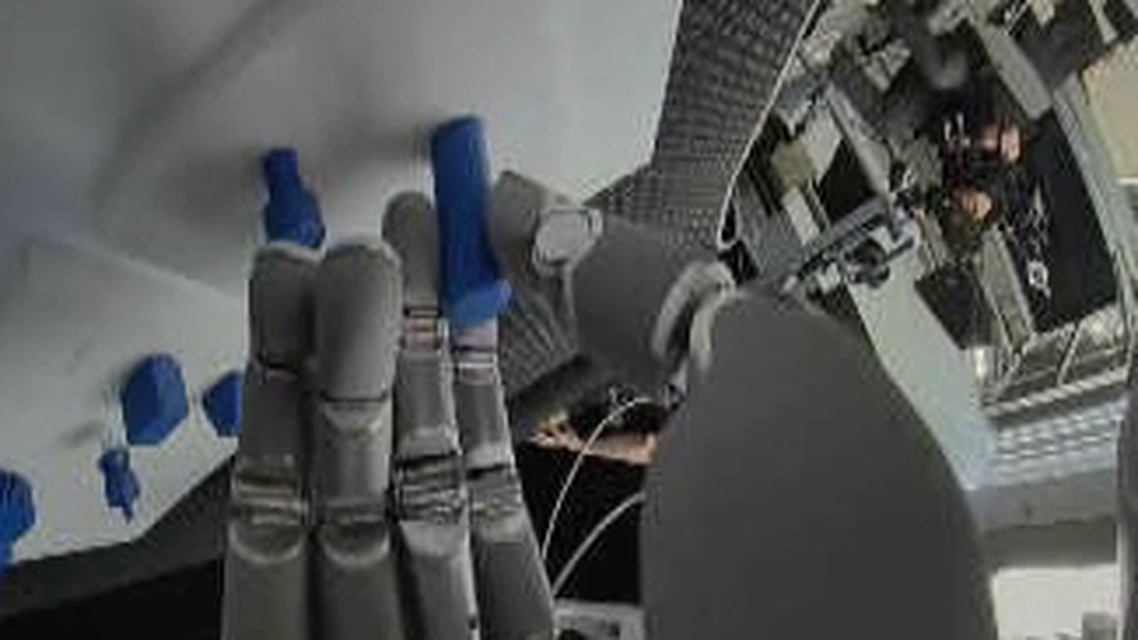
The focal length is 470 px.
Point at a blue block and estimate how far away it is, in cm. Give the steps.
Position in the image: (155, 400)
Edge pixels: (148, 359), (160, 442)
Size in the image = √((160 - 148)² + (442 - 359)²) = 84 px
Real size ≈ 2.1 cm
Distance from the camera = focal length × real size / size in the image = 470 × 2.1 / 84 = 11.8 cm
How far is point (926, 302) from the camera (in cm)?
236.5
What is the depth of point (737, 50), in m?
0.179
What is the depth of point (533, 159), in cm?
16.6
